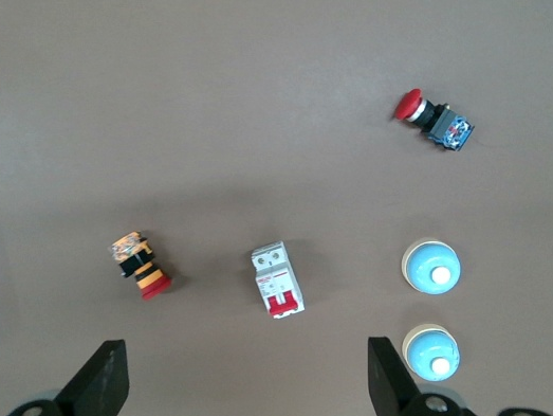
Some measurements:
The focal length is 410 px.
Let me know the depth of the spot at (406, 311). A rough figure will do.
Answer:
about 51 centimetres
Let me know the depth of the spot at (107, 157). A rough figure will do.
Answer:
about 48 centimetres
Let me know the depth of the spot at (65, 301). A rough figure will do.
Answer:
about 51 centimetres
Let me know the depth of the spot at (528, 217). A rough figure will do.
Answer:
about 48 centimetres
